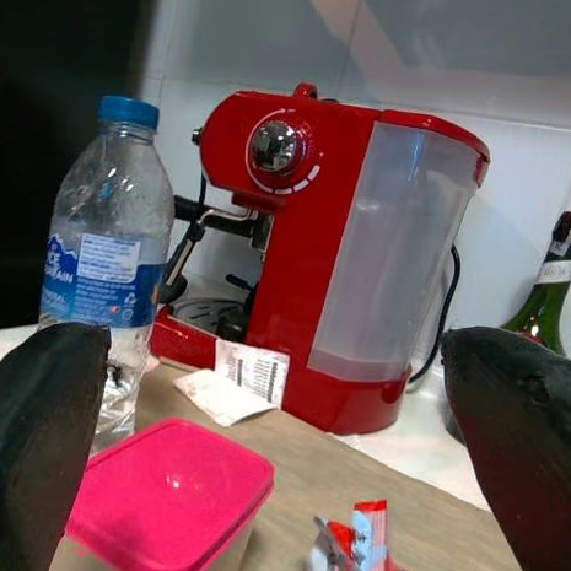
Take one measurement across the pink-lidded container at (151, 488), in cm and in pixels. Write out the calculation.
True size: about 6.3 cm
Opposite edges: (99, 453), (231, 541)
Size in the image = sqrt((231 - 99)^2 + (541 - 453)^2) = 159 px
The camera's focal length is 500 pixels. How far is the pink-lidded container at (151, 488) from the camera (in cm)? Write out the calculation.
Depth = focal length * true size / size in the image = 500 * 6.3 / 159 = 19.8 cm
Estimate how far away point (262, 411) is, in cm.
43.3
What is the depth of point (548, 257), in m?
0.467
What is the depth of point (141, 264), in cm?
24.8
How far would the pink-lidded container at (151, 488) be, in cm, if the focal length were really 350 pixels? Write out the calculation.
Depth = focal length * true size / size in the image = 350 * 6.3 / 159 = 13.9 cm
